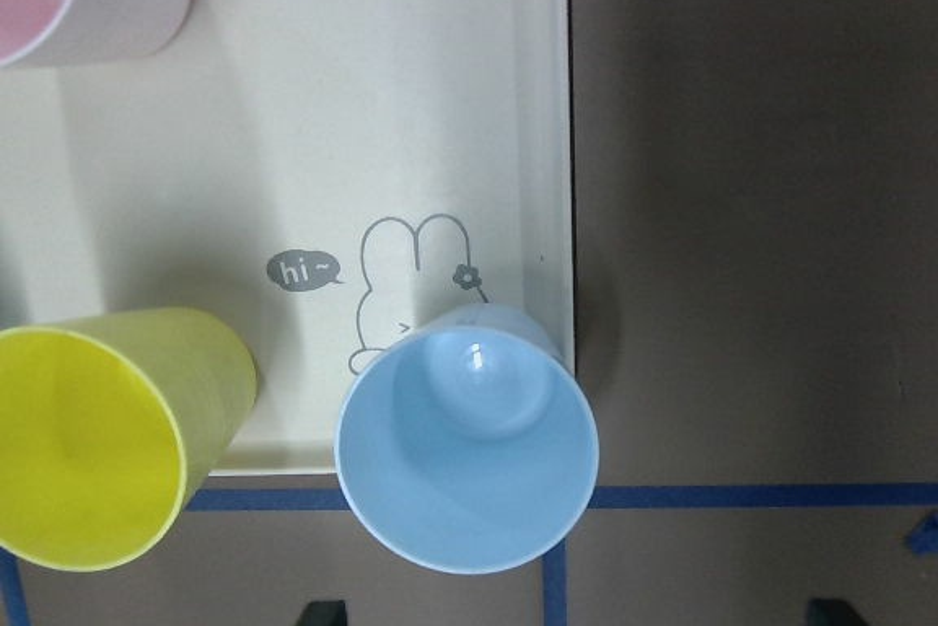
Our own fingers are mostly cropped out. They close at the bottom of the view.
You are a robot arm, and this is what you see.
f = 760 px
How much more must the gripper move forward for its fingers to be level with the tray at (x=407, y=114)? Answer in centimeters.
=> 12.9cm in the pointing direction.
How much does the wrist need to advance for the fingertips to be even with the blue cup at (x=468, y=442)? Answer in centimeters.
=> Around 13.4cm forward.
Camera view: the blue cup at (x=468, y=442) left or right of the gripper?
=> That's left.
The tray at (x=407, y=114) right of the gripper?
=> no
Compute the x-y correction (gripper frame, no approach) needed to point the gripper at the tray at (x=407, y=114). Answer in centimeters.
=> It's 5.6cm left and 12.7cm up in the gripper's frame.
